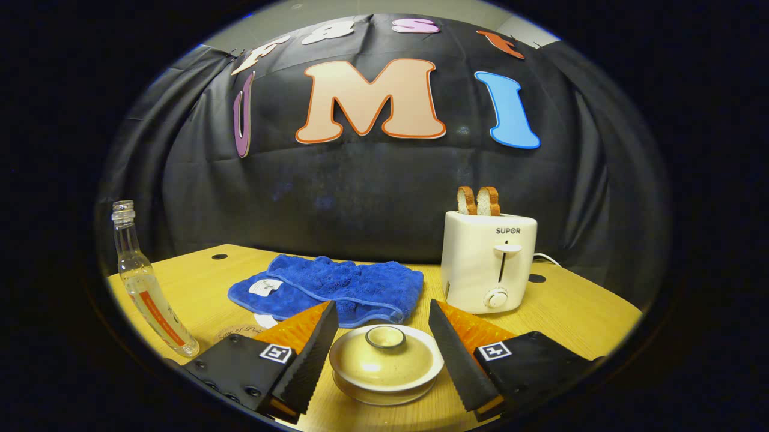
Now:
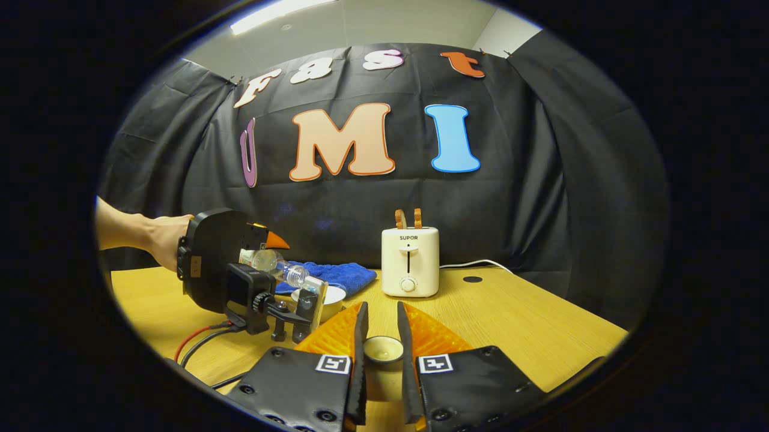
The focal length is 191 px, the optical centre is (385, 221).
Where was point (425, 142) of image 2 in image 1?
[480, 108]
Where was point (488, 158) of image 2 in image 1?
[547, 137]
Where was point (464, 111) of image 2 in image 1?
[516, 84]
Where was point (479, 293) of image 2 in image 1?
[555, 297]
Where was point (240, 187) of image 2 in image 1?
[229, 159]
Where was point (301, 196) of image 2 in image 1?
[310, 165]
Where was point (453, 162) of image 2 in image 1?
[512, 135]
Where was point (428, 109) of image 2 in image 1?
[478, 75]
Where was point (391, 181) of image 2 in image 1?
[439, 149]
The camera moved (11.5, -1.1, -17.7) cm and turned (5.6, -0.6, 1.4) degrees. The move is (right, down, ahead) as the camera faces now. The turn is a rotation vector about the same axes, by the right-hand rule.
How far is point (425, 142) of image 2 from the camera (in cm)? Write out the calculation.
Match in image 1: (480, 108)
Lens distortion: too large to triangulate
Depth by eye ≈ 58.4 cm
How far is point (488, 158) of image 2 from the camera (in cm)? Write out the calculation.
Match in image 1: (547, 137)
Lens distortion: too large to triangulate
Depth by eye ≈ 54.9 cm
